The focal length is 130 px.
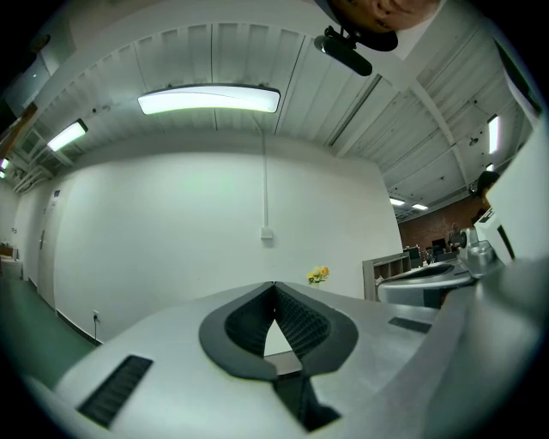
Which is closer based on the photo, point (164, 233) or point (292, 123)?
point (164, 233)

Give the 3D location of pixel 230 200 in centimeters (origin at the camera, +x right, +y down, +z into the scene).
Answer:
(-37.9, -16.5, 108.0)

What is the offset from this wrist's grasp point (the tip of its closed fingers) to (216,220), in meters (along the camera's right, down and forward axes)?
(-0.475, -0.040, 0.890)

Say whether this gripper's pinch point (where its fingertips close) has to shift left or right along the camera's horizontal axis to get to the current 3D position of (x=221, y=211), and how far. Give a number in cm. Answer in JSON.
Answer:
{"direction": "left", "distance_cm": 44.5}

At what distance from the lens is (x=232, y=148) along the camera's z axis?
126.8 centimetres

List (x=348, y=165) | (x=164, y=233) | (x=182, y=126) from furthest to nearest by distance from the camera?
(x=348, y=165), (x=182, y=126), (x=164, y=233)

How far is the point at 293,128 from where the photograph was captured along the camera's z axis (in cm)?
142.2

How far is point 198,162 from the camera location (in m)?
1.128

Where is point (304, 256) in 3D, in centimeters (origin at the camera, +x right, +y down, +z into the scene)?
(26.3, 32.3, 106.7)

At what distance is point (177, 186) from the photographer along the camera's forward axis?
1009 mm

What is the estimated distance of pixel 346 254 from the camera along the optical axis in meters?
1.170

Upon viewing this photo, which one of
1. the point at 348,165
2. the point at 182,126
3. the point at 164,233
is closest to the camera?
the point at 164,233

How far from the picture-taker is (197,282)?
2.697ft

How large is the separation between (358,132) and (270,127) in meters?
1.078

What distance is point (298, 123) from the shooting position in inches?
53.22

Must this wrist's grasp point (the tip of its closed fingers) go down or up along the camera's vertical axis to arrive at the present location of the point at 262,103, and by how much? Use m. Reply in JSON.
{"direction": "up", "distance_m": 0.958}

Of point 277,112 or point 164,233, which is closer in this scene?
point 164,233

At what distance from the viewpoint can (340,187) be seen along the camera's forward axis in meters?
1.433

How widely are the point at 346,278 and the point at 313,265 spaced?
15.72 inches

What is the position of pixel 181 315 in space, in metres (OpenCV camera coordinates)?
(-0.048, 0.050, 0.049)

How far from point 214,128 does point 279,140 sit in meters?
0.818

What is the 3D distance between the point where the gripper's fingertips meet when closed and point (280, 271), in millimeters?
947

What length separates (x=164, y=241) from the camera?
2.780ft

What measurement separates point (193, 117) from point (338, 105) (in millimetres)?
1658

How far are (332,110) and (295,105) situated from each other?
0.447 metres

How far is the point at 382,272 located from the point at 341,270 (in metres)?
0.585

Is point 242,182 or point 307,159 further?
point 307,159
